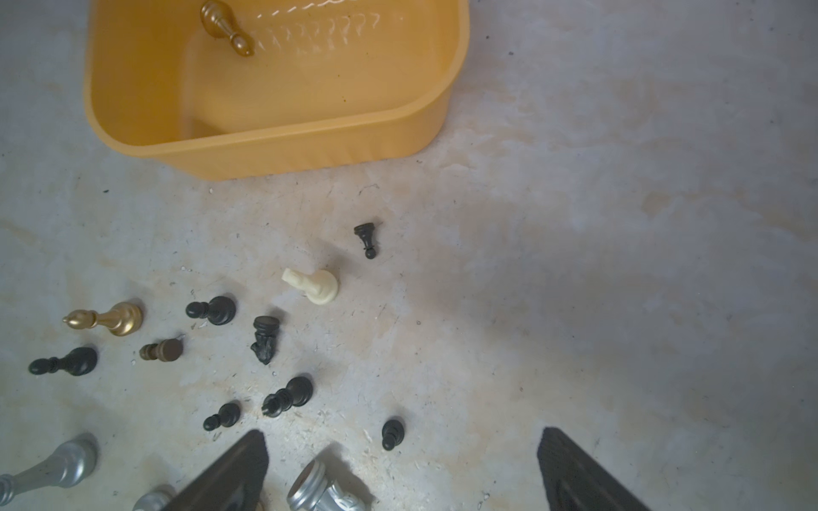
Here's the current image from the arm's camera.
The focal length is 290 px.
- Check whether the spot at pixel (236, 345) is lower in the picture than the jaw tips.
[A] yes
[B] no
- B
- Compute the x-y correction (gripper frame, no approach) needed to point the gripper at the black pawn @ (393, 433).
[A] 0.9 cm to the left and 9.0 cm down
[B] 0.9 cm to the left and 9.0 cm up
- A
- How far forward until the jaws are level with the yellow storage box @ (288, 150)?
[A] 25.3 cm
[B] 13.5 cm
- B
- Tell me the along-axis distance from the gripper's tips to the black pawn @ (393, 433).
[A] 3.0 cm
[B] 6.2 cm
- B
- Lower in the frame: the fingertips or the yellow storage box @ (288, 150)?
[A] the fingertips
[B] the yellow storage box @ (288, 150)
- A
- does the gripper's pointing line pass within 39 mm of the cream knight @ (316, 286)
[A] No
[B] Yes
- A
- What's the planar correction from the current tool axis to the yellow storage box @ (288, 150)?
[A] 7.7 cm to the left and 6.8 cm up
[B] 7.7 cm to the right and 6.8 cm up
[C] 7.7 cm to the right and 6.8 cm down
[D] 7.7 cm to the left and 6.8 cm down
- A
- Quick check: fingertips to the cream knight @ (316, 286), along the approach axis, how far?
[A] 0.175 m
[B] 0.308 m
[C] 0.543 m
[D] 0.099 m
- D
